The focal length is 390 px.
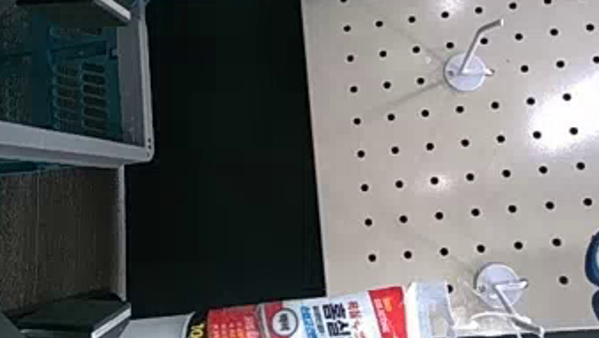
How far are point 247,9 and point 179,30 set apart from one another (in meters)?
0.081

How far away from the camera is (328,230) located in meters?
0.327

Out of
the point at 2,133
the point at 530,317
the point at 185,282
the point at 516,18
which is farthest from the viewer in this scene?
the point at 185,282

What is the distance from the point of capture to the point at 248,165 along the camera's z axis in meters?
0.409

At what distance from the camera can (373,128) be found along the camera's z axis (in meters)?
0.331

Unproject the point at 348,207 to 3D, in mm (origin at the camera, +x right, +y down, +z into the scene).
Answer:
(42, 33, 326)

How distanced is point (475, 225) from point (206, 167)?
0.890ft

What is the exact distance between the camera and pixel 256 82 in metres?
0.415

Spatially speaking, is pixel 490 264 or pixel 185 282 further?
pixel 185 282

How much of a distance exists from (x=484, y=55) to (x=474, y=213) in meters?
0.136

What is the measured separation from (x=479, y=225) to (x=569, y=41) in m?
0.176

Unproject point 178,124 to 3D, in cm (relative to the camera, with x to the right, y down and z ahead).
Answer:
(-13.3, -4.9, 42.9)

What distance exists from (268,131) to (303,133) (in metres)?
0.039

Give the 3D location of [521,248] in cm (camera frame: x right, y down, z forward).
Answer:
(17.8, 6.4, 30.0)

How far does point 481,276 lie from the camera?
0.300 metres

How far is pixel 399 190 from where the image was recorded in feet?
1.054

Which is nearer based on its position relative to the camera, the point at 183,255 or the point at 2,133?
the point at 2,133

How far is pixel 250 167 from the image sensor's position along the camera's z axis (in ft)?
1.339

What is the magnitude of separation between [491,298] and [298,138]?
0.226 m

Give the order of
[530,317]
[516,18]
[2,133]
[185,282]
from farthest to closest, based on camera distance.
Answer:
[185,282]
[516,18]
[530,317]
[2,133]

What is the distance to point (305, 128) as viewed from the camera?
0.397 metres

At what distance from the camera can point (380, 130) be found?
0.330 metres
